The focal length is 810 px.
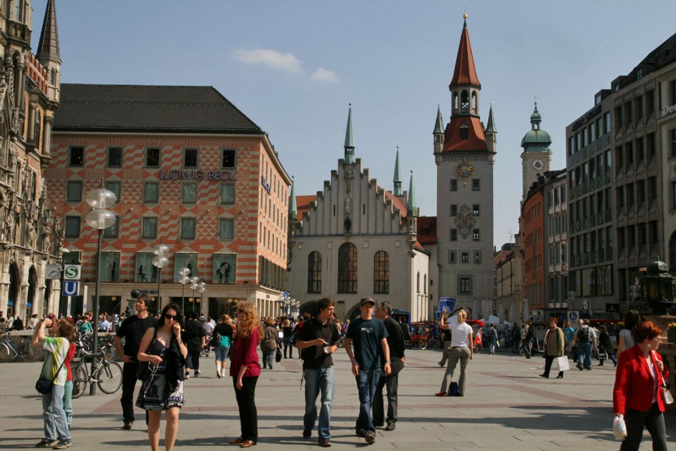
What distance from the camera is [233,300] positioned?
53.0 m

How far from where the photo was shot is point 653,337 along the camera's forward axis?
7.66m

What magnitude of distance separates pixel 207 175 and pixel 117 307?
10448mm

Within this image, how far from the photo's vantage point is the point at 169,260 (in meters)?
52.6

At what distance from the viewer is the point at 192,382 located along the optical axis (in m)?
18.9

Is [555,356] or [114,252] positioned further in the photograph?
[114,252]

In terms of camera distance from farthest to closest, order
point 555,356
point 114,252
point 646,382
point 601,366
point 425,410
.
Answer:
point 114,252, point 601,366, point 555,356, point 425,410, point 646,382

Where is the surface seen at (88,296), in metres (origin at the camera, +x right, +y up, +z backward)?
(-16.85, -4.82, -54.62)

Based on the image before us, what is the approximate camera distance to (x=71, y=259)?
51344 millimetres

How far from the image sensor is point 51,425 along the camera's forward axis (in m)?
9.34

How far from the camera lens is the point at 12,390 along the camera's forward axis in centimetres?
1587

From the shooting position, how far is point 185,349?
28.5 feet

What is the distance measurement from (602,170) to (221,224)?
24.9 meters

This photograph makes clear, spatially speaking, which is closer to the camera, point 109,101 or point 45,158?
point 45,158

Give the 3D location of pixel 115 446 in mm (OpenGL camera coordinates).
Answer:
(-2581, -2562, -9367)

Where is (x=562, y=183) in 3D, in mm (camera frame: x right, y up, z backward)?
(17664, 3297, -63625)

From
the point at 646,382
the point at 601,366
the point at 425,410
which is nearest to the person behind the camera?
the point at 646,382

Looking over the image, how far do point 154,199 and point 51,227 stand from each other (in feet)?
37.2

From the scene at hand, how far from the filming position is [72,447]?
30.5 ft

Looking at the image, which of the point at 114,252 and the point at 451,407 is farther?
the point at 114,252

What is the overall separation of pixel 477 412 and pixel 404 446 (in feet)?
12.3

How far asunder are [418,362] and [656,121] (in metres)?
22.6

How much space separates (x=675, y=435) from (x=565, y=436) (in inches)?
67.3
